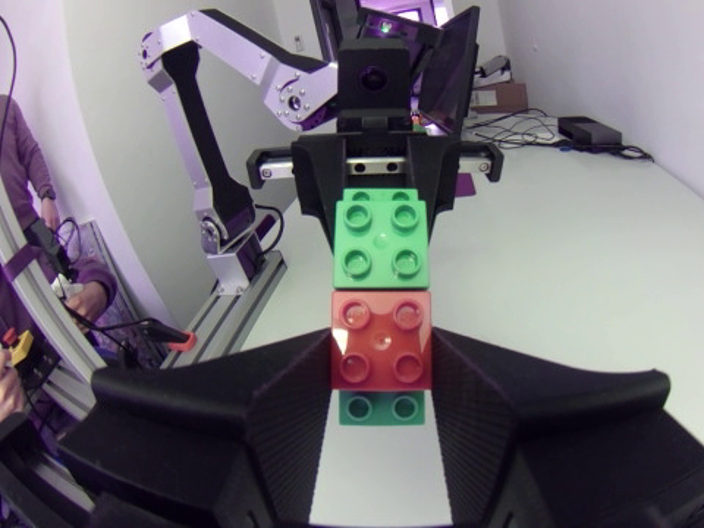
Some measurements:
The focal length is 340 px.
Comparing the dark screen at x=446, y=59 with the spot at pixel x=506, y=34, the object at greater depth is the spot at pixel x=506, y=34.
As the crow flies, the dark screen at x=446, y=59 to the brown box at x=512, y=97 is 1258mm.
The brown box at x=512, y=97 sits 1792mm from the camera.
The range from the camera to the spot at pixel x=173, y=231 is 1385mm.
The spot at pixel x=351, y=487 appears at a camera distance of 243mm.
